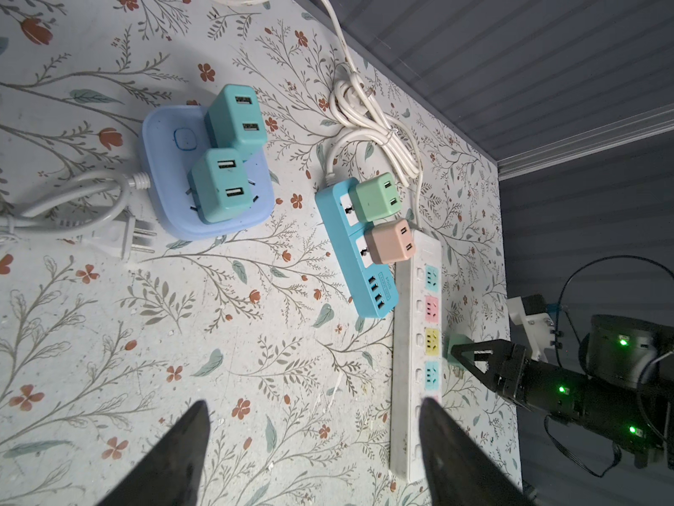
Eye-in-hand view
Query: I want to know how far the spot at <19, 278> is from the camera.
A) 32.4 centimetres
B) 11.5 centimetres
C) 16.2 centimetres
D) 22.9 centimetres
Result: C
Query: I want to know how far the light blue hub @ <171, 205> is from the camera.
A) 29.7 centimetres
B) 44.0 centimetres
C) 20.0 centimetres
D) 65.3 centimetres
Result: C
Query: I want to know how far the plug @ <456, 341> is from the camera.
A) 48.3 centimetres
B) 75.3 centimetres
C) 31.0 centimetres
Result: A
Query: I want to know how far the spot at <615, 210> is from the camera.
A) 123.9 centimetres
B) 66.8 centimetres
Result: B
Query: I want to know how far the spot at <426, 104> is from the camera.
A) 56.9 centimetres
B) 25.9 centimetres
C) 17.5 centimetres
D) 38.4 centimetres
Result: A
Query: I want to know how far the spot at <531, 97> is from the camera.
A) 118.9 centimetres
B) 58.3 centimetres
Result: B
